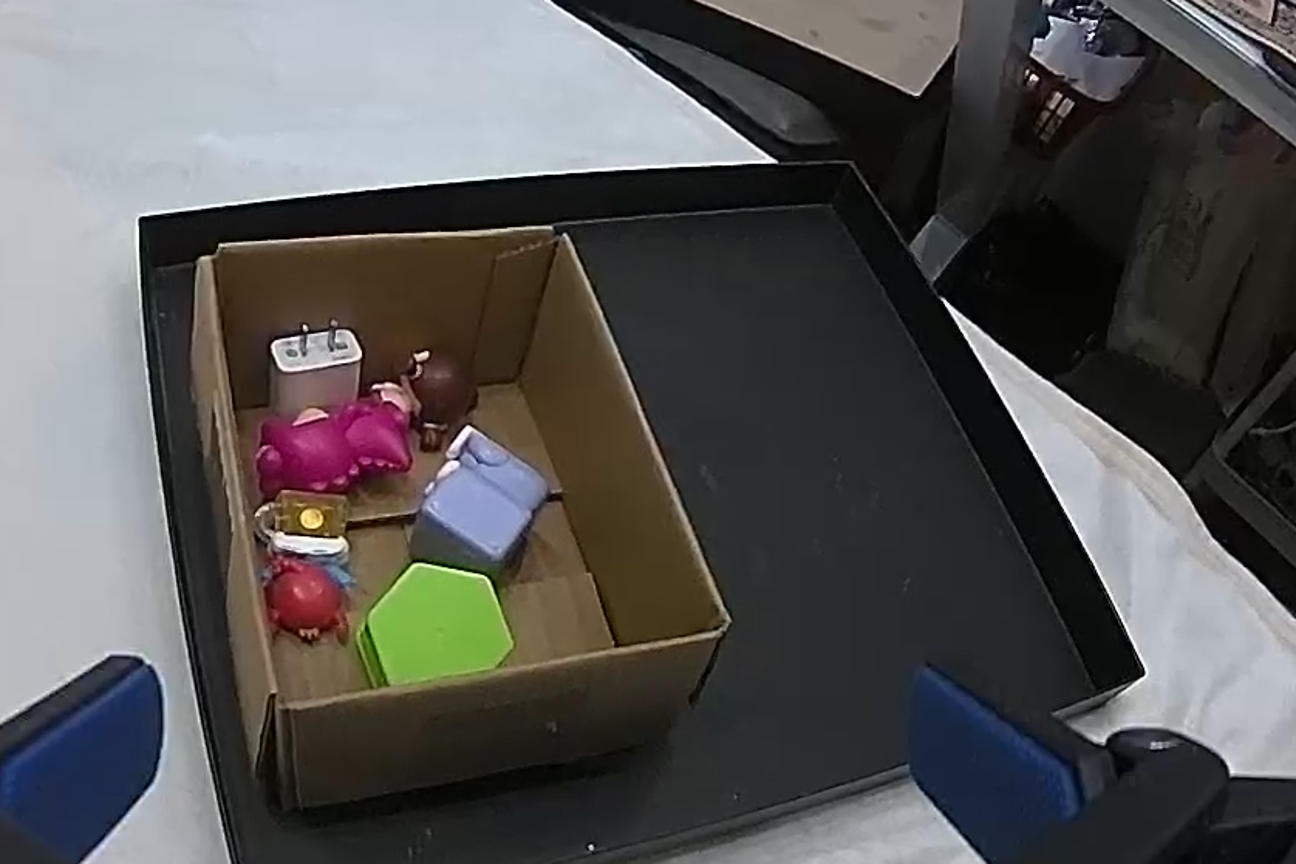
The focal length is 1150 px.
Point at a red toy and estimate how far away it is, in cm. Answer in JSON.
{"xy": [305, 595], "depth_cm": 43.6}
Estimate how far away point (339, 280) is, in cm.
47.7
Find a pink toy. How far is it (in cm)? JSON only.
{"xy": [328, 445], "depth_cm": 47.0}
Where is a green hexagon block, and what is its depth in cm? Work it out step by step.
Pixel: (436, 626)
Edge pixels: (356, 639), (501, 605)
Apparent span = √((501 − 356)² + (639 − 605)²) = 149 px
Real span ≈ 5.3 cm
Distance from the camera = focal length × real span ÷ apparent span = 1150 × 5.3 ÷ 149 = 40.9 cm
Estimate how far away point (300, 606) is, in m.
0.434
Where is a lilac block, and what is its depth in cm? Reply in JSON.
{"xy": [478, 510], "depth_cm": 45.4}
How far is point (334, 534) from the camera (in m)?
0.457
